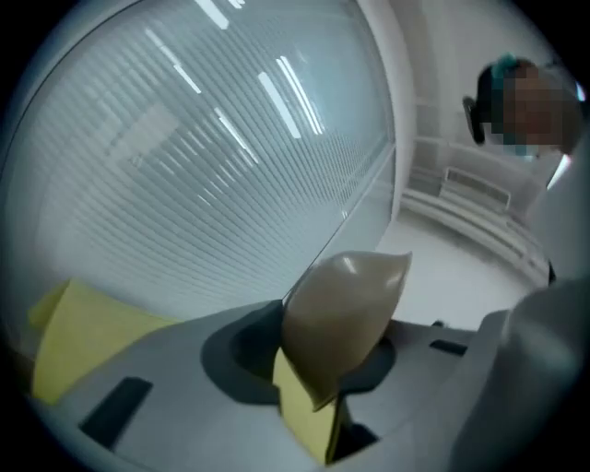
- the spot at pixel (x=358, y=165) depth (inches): 25.3
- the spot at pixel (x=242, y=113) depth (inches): 9.8
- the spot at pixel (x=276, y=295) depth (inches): 23.9
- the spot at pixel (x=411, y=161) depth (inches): 55.1
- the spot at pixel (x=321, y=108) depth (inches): 14.5
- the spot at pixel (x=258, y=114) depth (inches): 10.7
